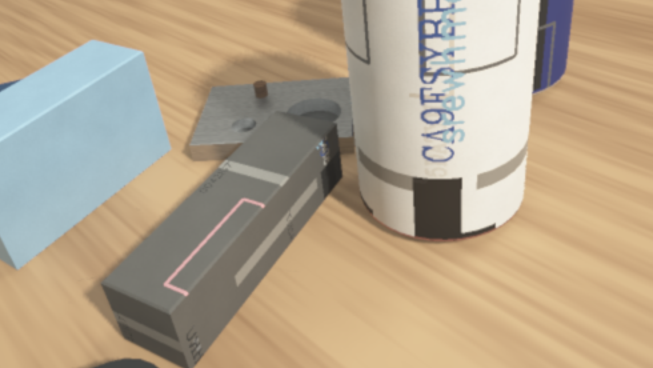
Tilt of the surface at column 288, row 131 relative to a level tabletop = 0 degrees
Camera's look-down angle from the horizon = 39 degrees
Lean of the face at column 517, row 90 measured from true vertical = 0 degrees
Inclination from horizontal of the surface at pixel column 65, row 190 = 90 degrees
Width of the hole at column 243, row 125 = 0.5 in
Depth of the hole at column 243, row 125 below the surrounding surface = 0.2 in
